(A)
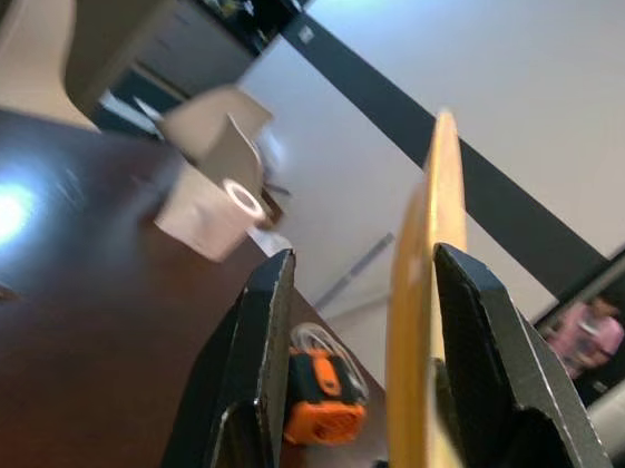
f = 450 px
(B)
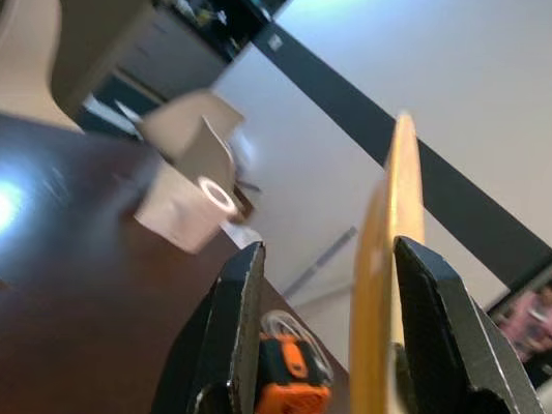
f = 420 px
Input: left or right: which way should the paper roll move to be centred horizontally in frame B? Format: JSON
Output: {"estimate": "right"}
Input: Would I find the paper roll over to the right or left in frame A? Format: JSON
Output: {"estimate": "left"}
